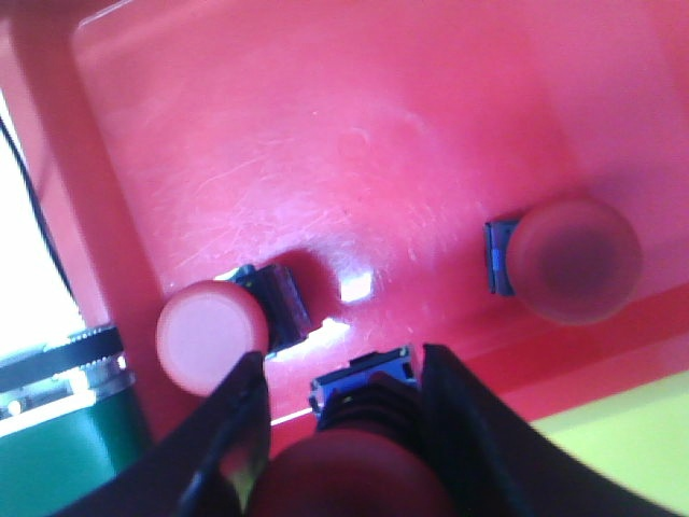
camera depth of the light near (209, 335): 17.7 centimetres
the red tray near (324, 129) z-depth: 24.8 centimetres
camera range to pixel (146, 264): 26.0 centimetres
distance the light near (209, 335) to the yellow tray near (636, 430): 18.6 centimetres
measured distance the red button near (355, 479) to the red tray near (324, 129): 19.2 centimetres
camera depth of the yellow tray near (636, 430): 23.1 centimetres
depth to the red button near (355, 479): 7.7 centimetres
